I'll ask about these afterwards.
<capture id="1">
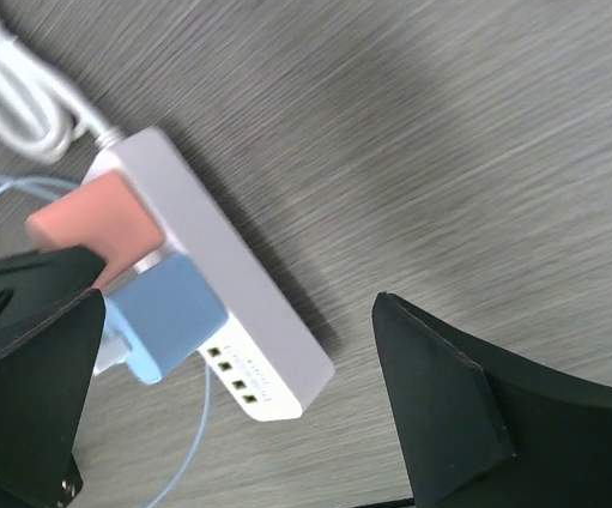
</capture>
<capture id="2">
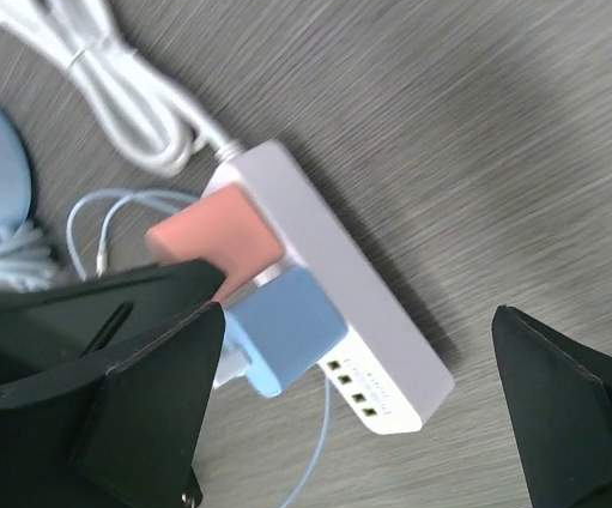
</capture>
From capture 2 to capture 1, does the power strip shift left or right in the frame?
left

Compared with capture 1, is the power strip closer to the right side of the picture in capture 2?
yes

